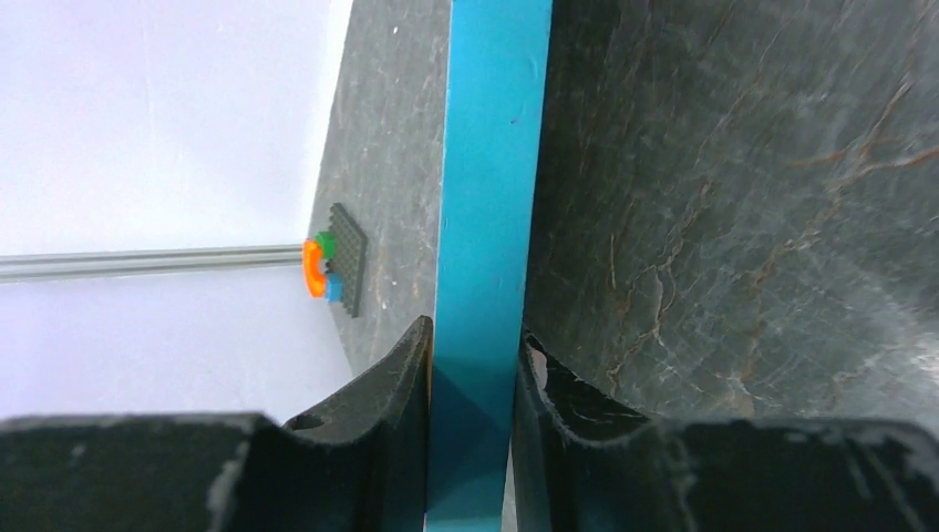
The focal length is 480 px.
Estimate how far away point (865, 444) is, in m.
0.032
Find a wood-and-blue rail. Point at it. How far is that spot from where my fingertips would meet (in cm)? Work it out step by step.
Where the fingertips would meet: at (470, 327), depth ≈ 14.9 cm
Wood-and-blue rail: at (499, 28), depth ≈ 9.3 cm
Forward = object depth - fingertip depth = 9.3 - 14.9 = -5.6 cm
Right of the fingertips ≈ 0.6 cm
Down from the fingertips ≈ -6.5 cm
Straight-line distance = sqrt(forward^2 + right^2 + down^2) = sqrt((-5.6)^2 + 0.6^2 + (-6.5)^2) = 8.6 cm
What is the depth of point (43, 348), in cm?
67.3
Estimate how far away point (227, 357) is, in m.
0.768
